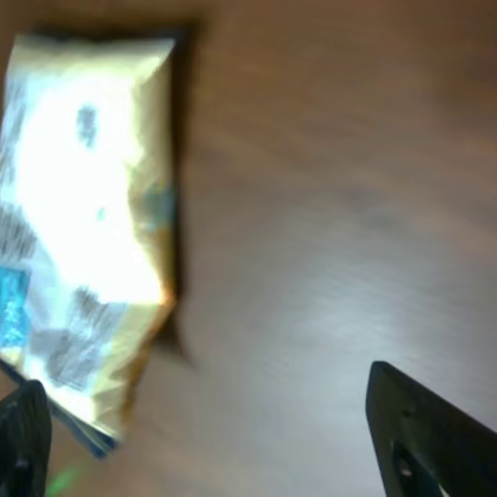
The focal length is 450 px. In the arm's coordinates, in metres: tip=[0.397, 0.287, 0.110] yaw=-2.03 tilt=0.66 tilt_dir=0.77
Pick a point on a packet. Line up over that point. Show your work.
Packet: pixel (84, 278)
Going straight down, the gripper lands at: (366, 280)
Offset right in the picture ≈ -0.150 m
Offset up in the picture ≈ -0.021 m
Picture right, in the arm's axes = (cos(yaw), sin(yaw)) = (cos(-2.03), sin(-2.03)) = (-0.443, -0.896)
Picture up, in the arm's axes = (-sin(yaw), cos(yaw)) = (0.896, -0.443)
Move = offset right × picture right + offset up × picture up = -0.150 × (-0.443, -0.896) + (-0.021) × (0.896, -0.443) = (0.048, 0.144) m
Goal = tip + move = (0.397, 0.287) + (0.048, 0.144) = (0.445, 0.431) m
Distance to move = √(0.048² + 0.144²) = 0.152 m
Already lined up (within 0.02 m)? 0.152 ≥ 0.02, so no
